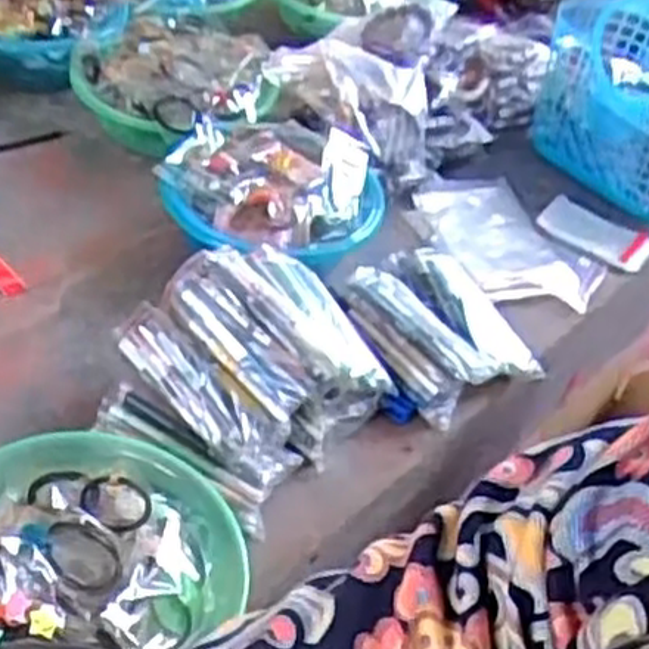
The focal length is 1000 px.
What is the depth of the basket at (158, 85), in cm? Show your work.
Endpoints: (71, 85), (262, 85)
Real size ≈ 23.2 cm
Size in the image = 262 − 71 = 191 px
Depth = focal length × real size ÷ size in the image = 1000 × 23.2 ÷ 191 = 121.5 cm
